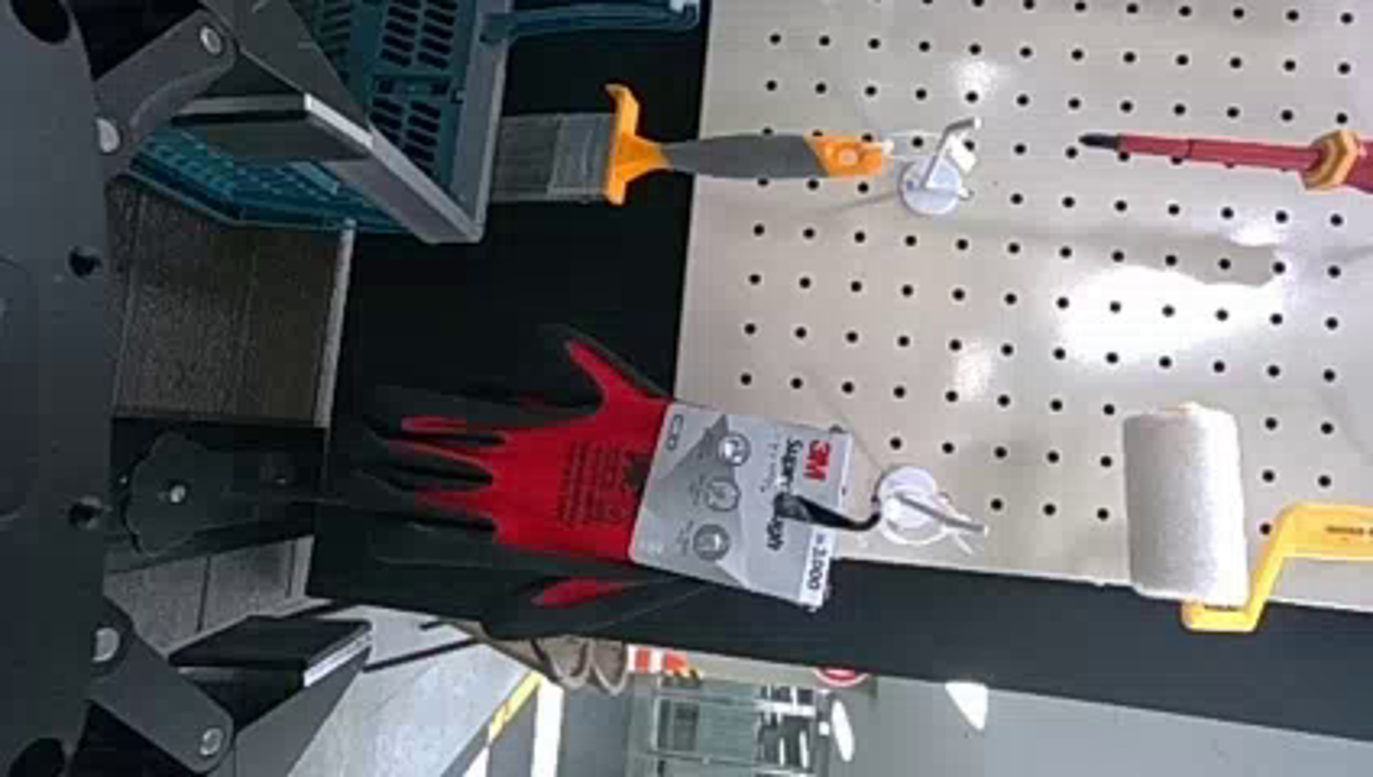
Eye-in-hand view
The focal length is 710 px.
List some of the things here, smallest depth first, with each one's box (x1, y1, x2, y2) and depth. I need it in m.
white paint roller: [1124, 405, 1250, 605], 0.285 m
red screwdriver: [1082, 130, 1373, 194], 0.307 m
red black work glove: [346, 327, 699, 612], 0.323 m
orange handled paint brush: [492, 84, 916, 204], 0.385 m
white hook: [874, 466, 988, 554], 0.389 m
white pegboard: [677, 0, 1373, 583], 0.396 m
white hook: [884, 117, 981, 217], 0.398 m

